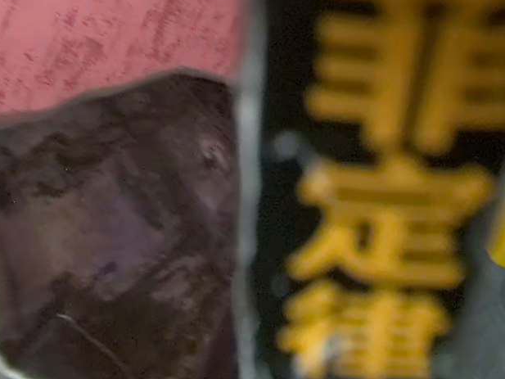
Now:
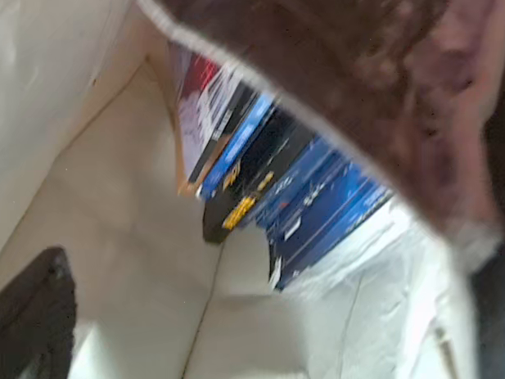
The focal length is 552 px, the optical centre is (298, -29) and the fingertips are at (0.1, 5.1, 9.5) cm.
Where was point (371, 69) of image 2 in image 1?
out of view
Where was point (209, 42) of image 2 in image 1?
[27, 378]
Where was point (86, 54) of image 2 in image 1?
out of view
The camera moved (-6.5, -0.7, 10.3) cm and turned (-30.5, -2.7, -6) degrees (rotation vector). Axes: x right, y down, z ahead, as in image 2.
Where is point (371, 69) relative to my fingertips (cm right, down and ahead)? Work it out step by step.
In image 1: out of view, so can't triangulate
Estimated depth: about 13.5 cm
Right of the camera = (x - centre x) * depth / focal length = (371 - 298) * 13.5 / 552 = 1.8 cm
Down from the camera = (y - centre y) * depth / focal length = (69 - (-29)) * 13.5 / 552 = 2.4 cm
Offset = (right, down, depth) - fingertips = (1.8, 2.4, 13.5) - (0.1, 5.1, 9.5) = (1.7, -2.7, 4.0) cm
Is that point where the fingertips would close? no
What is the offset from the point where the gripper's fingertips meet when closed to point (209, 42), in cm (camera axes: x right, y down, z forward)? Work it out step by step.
In image 1: (27, 378)
Lens distortion: small
With the camera's turn undone = (27, 378) rotated by (30.5, 2.7, 6) degrees = (85, 3)
Disparity in x = 85 - 209 = -124 px
Pixels from centre = 85 - 298 = -213 px
Depth = (focal length * move right - pixels from centre * move ahead) / disparity = (552 * (-6.5) - (-213) * 10.3) / (-124) = (-3588 - (-2193.9)) / (-124) = -1394.1 / (-124) = 11.2 cm
Right of the camera = (x - centre x) * depth / focal length = (209 - 298) * 11.2 / 552 = -1.8 cm
Down from the camera = (y - centre y) * depth / focal length = (42 - (-29)) * 11.2 / 552 = 1.4 cm
Offset = (right, down, depth) - fingertips = (-1.8, 1.4, 11.2) - (0.1, 5.1, 9.5) = (-1.9, -3.7, 1.7) cm
Is that point where the fingertips would close? no
